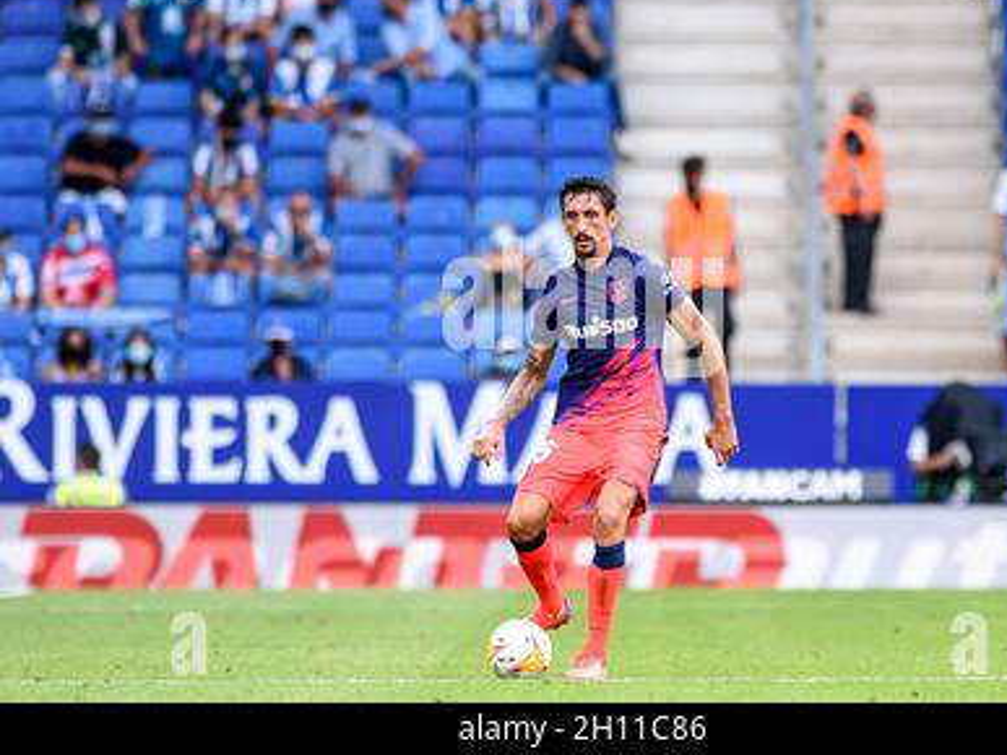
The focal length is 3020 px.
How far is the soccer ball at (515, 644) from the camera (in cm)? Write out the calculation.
Edges: (487, 647), (552, 647)
Physical size ≈ 29.5 cm
Size in pixels = 552 - 487 = 65 px
Depth = focal length · physical size / size in pixels = 3020 · 29.5 / 65 = 1370.6 cm
